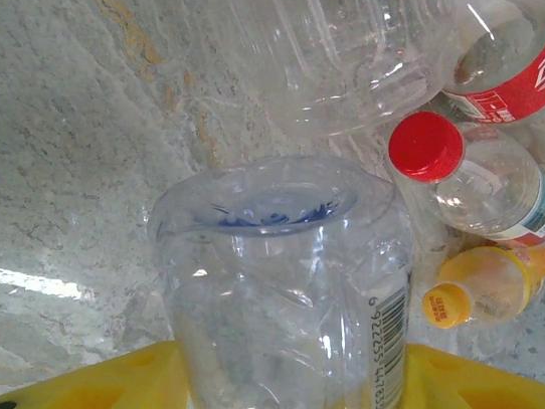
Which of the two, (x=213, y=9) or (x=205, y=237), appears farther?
(x=213, y=9)

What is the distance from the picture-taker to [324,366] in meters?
0.072

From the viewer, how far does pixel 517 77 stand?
0.178 m

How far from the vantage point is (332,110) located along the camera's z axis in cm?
18.9

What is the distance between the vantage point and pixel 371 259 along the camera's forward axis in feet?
0.233

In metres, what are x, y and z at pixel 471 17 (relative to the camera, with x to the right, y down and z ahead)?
(0.093, -0.088, 0.183)

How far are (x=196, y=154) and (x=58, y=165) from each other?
0.047m

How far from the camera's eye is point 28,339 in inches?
5.34

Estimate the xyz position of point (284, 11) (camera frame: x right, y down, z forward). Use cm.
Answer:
(0.5, -7.5, 15.5)

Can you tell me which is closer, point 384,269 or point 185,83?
point 384,269

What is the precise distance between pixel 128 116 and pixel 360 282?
0.100 m

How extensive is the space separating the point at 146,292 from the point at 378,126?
14.6 cm

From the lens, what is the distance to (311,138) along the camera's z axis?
7.35 inches

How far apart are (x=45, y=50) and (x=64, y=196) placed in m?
0.043

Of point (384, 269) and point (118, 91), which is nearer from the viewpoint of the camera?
point (384, 269)

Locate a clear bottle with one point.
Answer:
(281, 307)

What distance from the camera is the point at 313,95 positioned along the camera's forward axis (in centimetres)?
17.9

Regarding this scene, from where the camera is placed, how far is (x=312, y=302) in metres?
0.069
